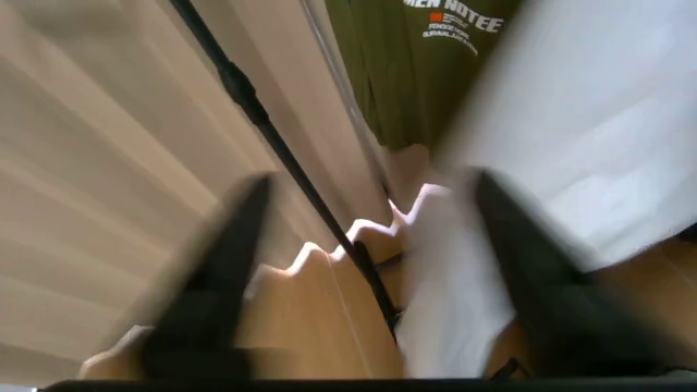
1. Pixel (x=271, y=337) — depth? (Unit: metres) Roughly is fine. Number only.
1.13
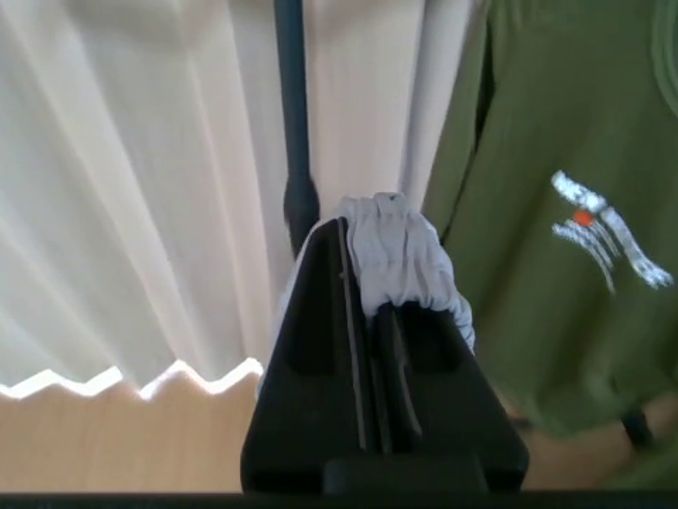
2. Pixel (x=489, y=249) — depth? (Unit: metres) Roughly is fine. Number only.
0.59
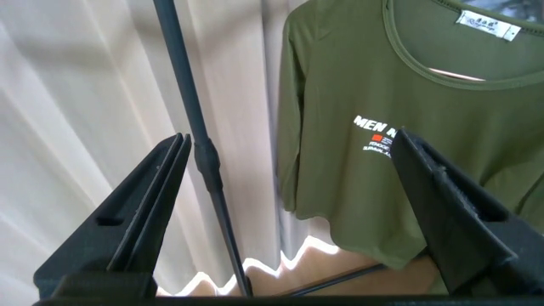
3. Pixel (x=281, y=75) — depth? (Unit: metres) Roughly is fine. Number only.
0.48
